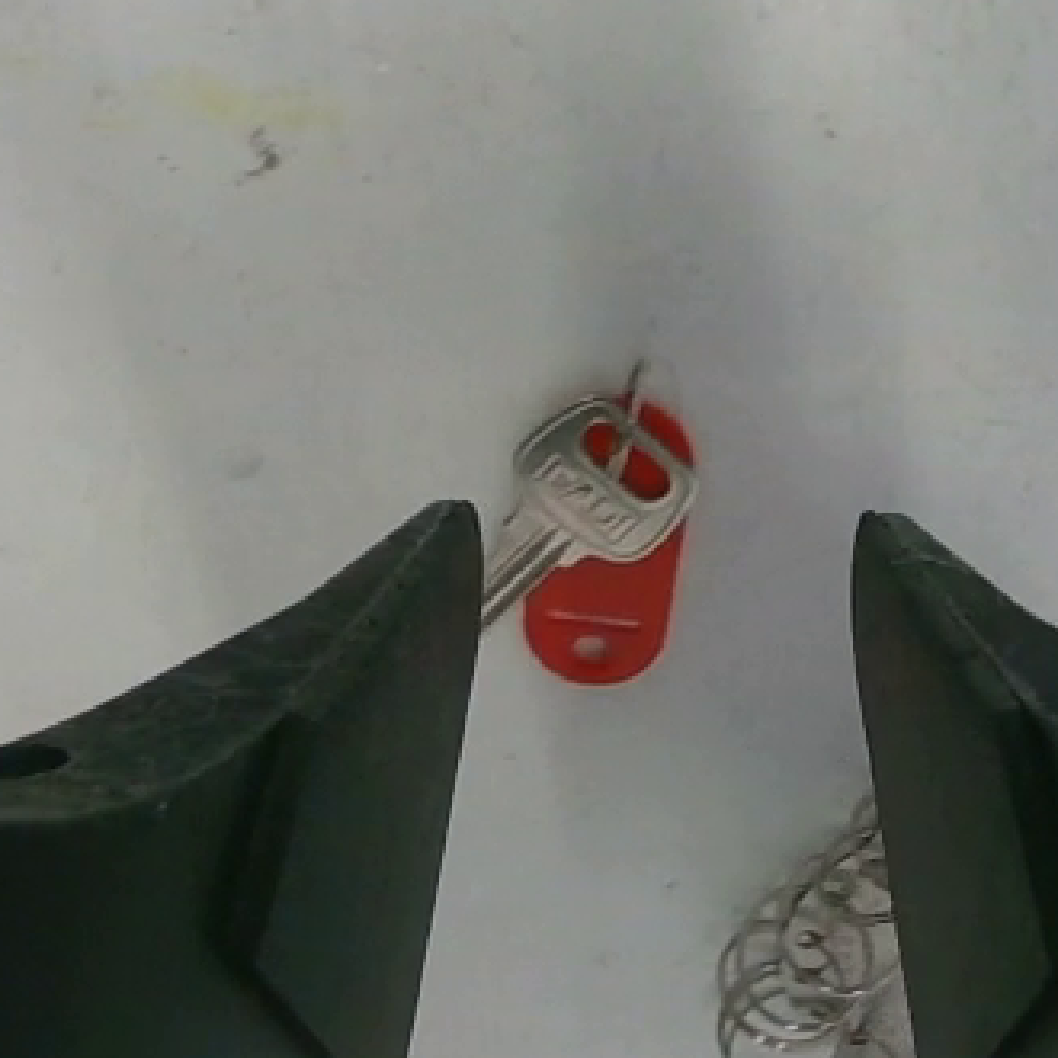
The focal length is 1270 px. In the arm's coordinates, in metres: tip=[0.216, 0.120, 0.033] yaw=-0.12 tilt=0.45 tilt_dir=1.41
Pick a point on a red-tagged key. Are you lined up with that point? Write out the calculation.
Red-tagged key: at (601, 613)
Spot straight below the gripper: (662, 420)
Offset right in the image ≈ -0.009 m
Offset up in the image ≈ -0.031 m
Image right, in the arm's axes = (cos(yaw), sin(yaw)) = (cos(-0.12), sin(-0.12)) = (0.993, -0.120)
Image up, in the arm's axes = (-sin(yaw), cos(yaw)) = (0.120, 0.993)
Move = offset right * image right + offset up * image up = -0.009 * (0.993, -0.120) + (-0.031) * (0.120, 0.993) = (-0.013, -0.030) m
Goal = tip + move = (0.216, 0.120) + (-0.013, -0.030) = (0.203, 0.090) m
Distance to move = sqrt((-0.013)^2 + (-0.030)^2) = 0.033 m
Lined up (within 0.02 m)? 0.033 >= 0.02, so no
